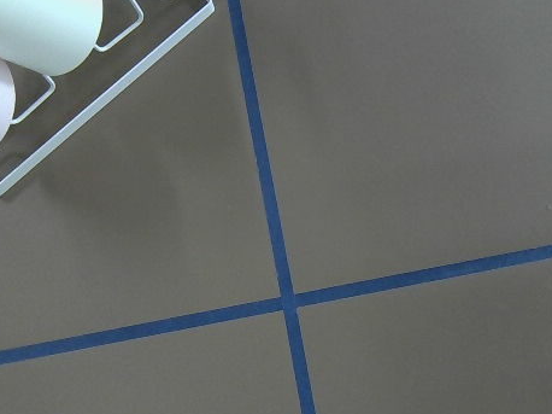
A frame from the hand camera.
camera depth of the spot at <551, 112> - 425 mm
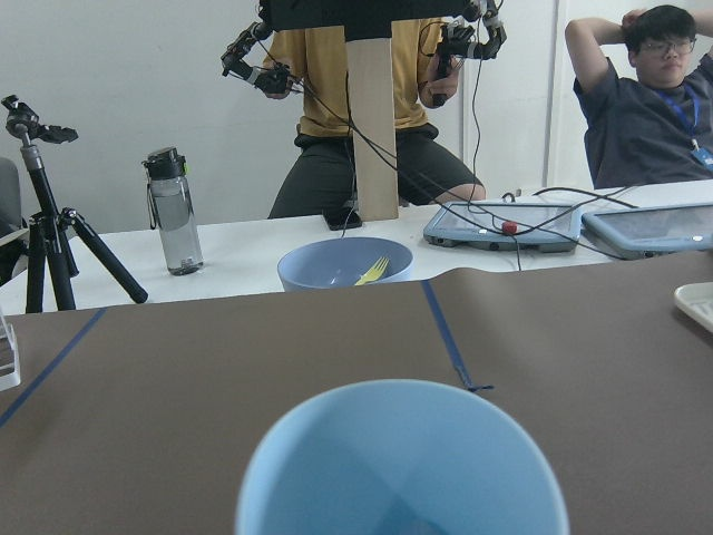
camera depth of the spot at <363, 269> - 813 mm
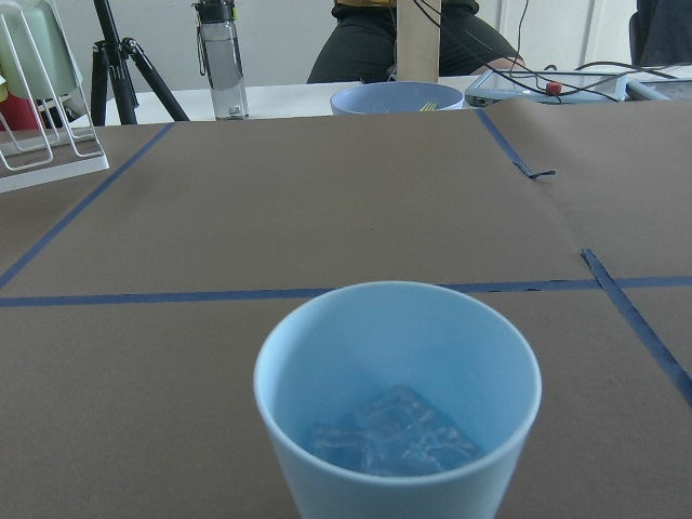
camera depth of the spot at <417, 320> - 173 mm
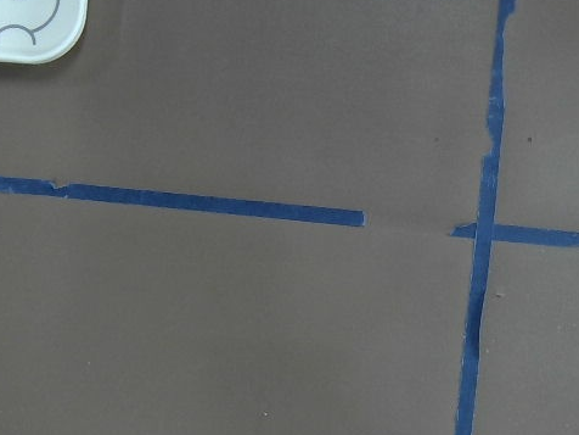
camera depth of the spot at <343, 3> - 346 mm
